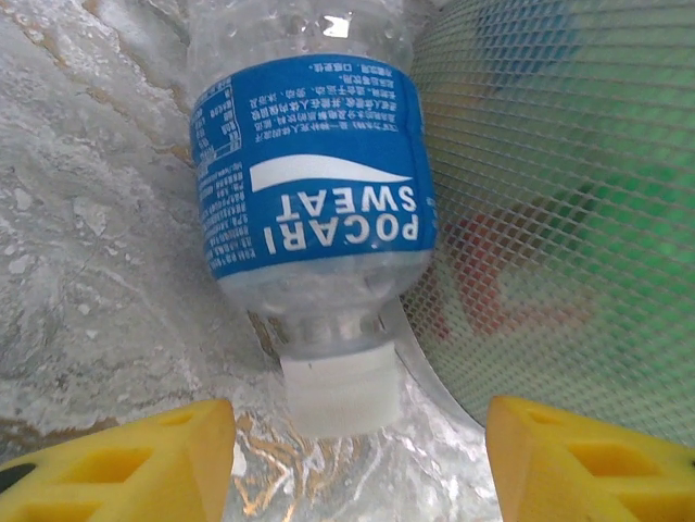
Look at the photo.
What's the z-distance of the tabletop at (76, 239) from the camera? Roughly is fine. Say it as you would aloud. eleven centimetres
Does point (632, 260) fall at a range of less than 4 centimetres from the camera? Reply YES or NO. NO
Compare the depth of point (278, 247) and point (591, 440). Which is farther? point (278, 247)
Point (278, 247) is how far from the tabletop at (76, 239)? Roughly is fine. Say it as you would aloud. six centimetres
Range to point (375, 375)? Roughly is fine. Say it as you would aloud. eleven centimetres
From where this photo was taken, how far away is point (25, 361)? Roughly is fine. Say it as you would aloud. ten centimetres
